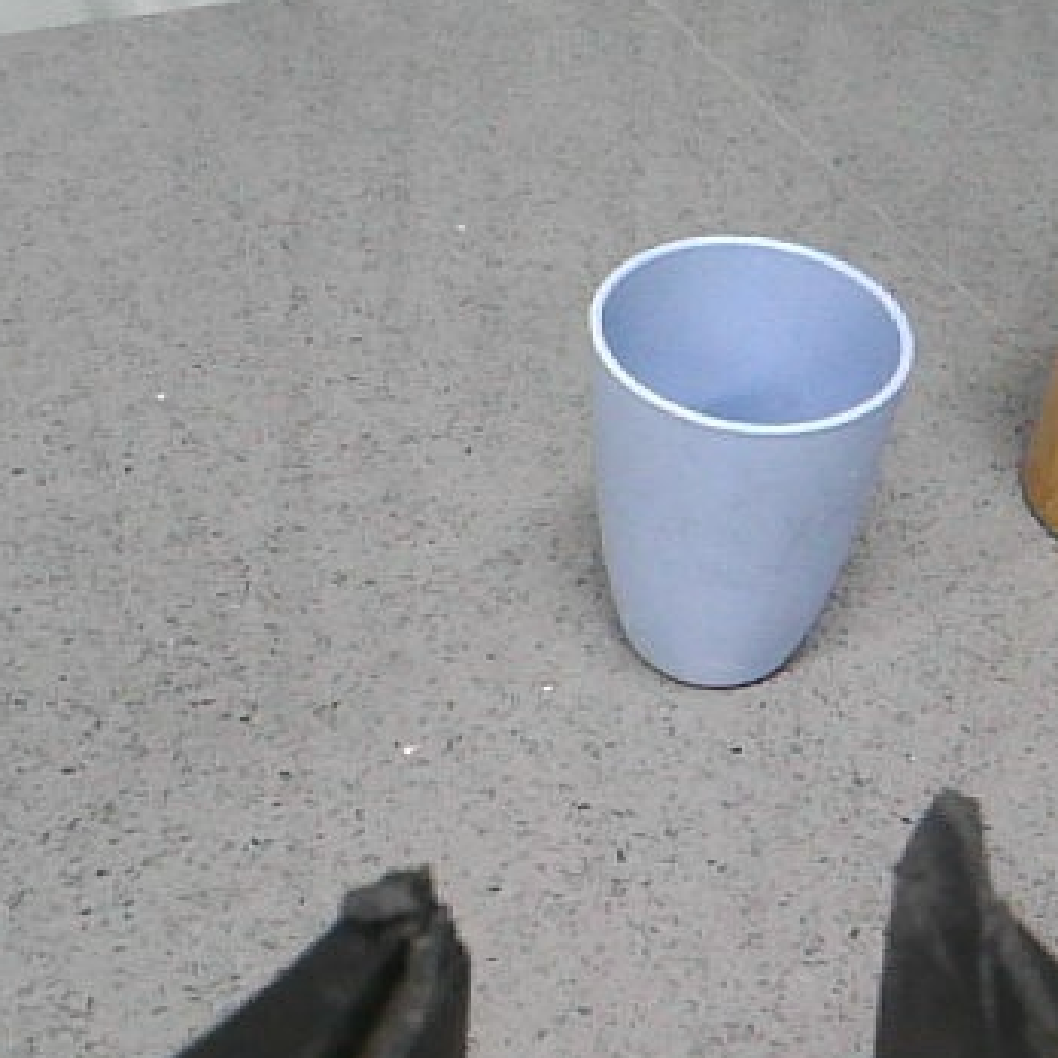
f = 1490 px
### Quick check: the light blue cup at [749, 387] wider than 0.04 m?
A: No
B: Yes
B: Yes

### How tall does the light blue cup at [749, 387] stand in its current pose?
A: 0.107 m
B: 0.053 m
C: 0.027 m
A: 0.107 m

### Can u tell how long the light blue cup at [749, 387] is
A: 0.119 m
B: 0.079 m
A: 0.119 m

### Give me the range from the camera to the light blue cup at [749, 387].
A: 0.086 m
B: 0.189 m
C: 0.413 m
C: 0.413 m

